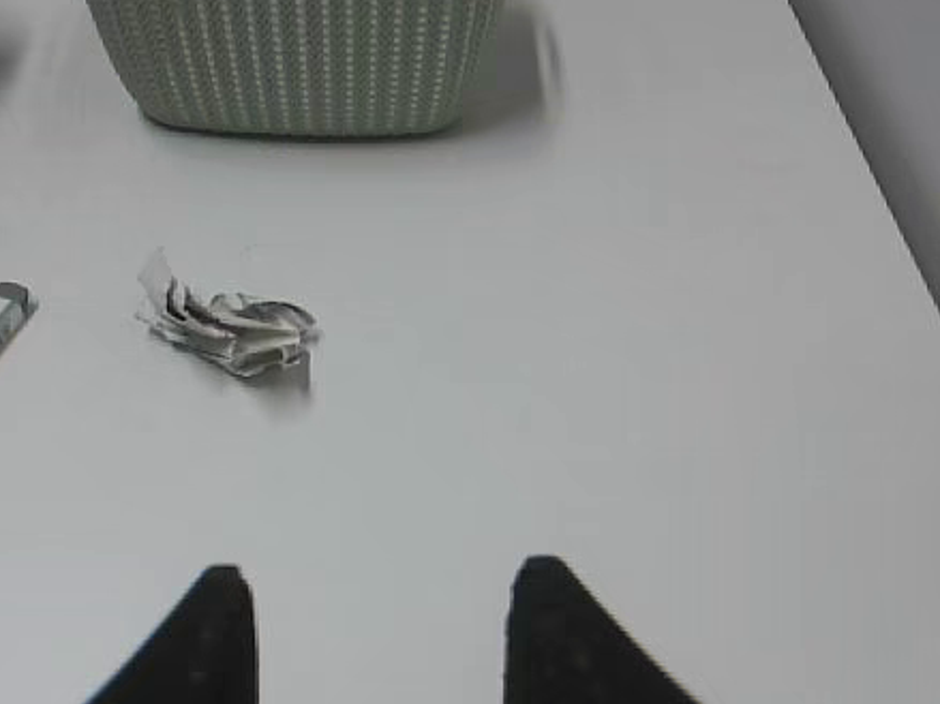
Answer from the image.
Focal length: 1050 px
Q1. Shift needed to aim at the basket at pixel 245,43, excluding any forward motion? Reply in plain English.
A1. In its own frame, the gripper should go toward the basket at pixel 245,43 by 2.2 in left and 1.3 in up.

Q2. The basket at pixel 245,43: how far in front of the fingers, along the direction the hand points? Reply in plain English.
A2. Looking down the gripper's axis, the fingertips are behind the basket at pixel 245,43 by 15.9 in.

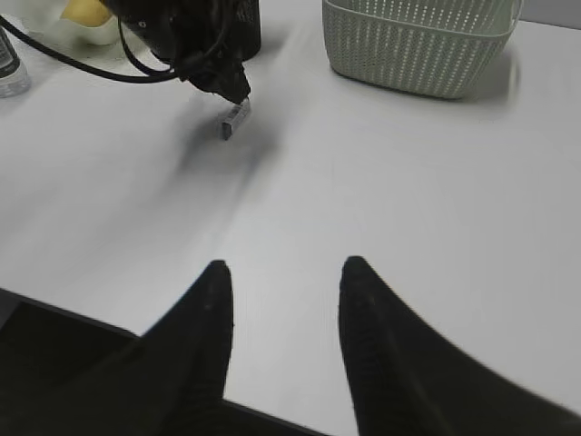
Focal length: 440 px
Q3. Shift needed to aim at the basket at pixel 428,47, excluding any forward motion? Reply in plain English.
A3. In its own frame, the gripper should go toward the basket at pixel 428,47 by 5.9 in right and 1.1 in up.

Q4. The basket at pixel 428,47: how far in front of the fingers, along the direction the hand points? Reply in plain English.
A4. Looking down the gripper's axis, the fingertips are behind the basket at pixel 428,47 by 14.7 in.

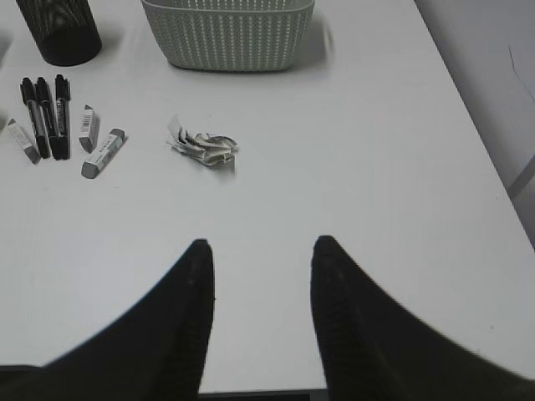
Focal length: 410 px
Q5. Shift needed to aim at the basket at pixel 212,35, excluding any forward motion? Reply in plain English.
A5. In its own frame, the gripper should go toward the basket at pixel 212,35 by 2.0 in left and 1.4 in up.

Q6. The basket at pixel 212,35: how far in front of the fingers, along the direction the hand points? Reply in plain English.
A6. Looking down the gripper's axis, the fingertips are behind the basket at pixel 212,35 by 15.8 in.

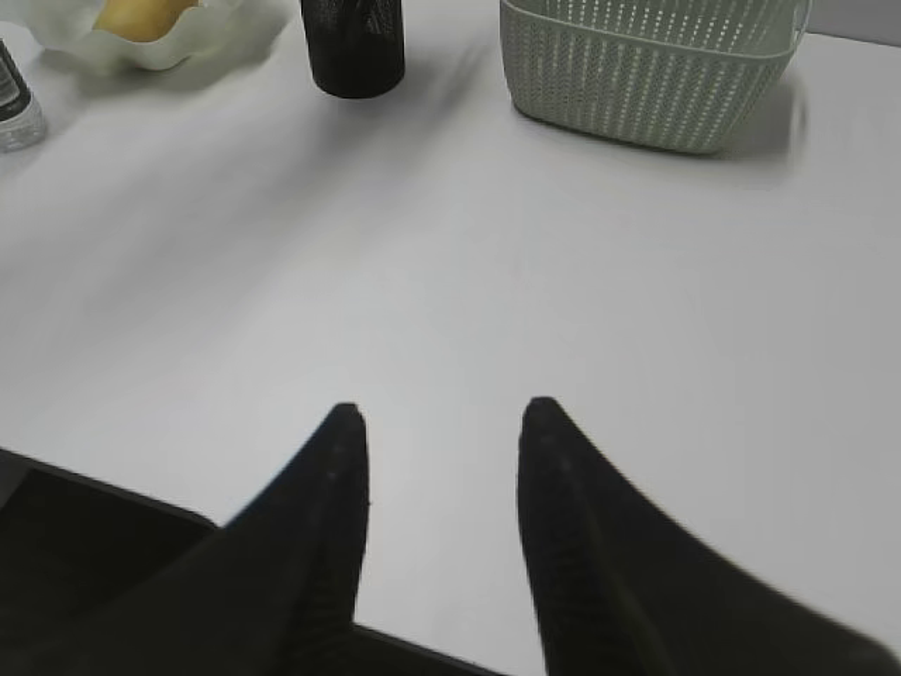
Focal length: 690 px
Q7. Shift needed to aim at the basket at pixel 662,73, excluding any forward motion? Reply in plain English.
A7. In its own frame, the gripper should go toward the basket at pixel 662,73 by 5.8 in right and 1.1 in up.

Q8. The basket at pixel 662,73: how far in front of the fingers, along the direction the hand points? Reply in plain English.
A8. Looking down the gripper's axis, the fingertips are behind the basket at pixel 662,73 by 14.6 in.

